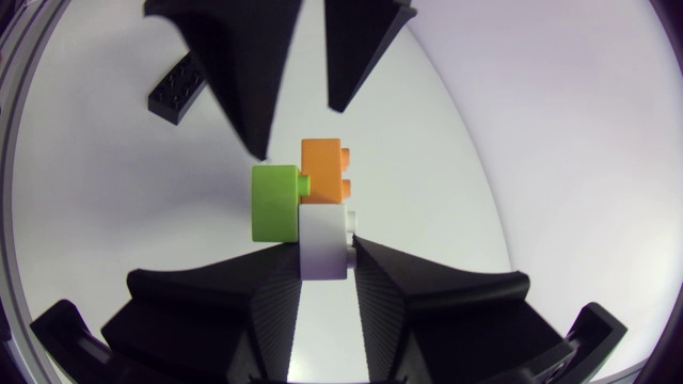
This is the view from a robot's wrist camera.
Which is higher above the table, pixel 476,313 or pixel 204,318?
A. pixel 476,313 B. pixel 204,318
A
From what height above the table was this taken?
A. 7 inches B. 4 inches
A
